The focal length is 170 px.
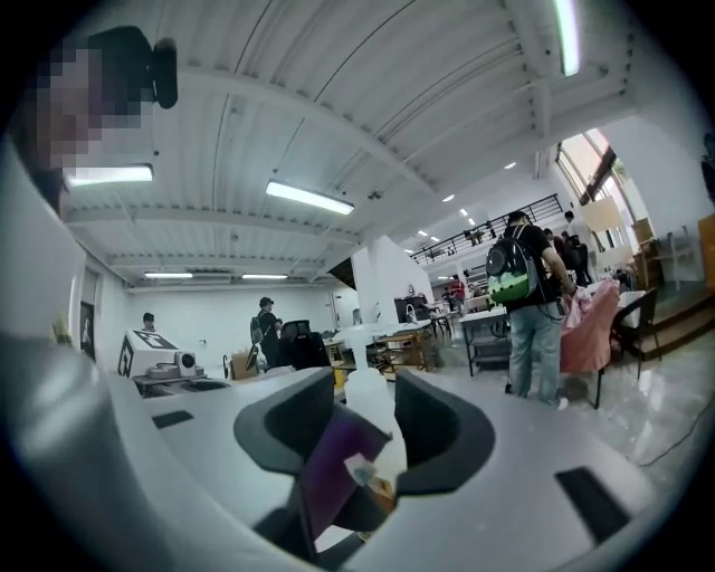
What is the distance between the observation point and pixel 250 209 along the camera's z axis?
2.295 m

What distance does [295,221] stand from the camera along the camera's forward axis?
9.751ft

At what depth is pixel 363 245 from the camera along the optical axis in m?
3.863

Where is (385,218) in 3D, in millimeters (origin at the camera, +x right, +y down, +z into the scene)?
(497, -1402, 3282)

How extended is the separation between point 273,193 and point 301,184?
0.557m

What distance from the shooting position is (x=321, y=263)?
17.085ft

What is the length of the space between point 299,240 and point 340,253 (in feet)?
3.919

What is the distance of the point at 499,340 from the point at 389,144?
2.889 metres

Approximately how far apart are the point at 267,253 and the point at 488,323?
4666 millimetres

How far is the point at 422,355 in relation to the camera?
2.313 meters

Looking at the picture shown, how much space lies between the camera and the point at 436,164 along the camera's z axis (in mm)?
2098

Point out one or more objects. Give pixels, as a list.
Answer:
- white plastic soap dispenser (372, 397)

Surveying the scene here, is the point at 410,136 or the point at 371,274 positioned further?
the point at 371,274

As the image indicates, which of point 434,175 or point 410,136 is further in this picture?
point 434,175

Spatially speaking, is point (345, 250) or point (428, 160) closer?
point (428, 160)

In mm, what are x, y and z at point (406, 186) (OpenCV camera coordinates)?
(739, -1683, 2517)

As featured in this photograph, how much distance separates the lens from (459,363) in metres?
2.267

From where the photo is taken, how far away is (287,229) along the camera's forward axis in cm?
287.2
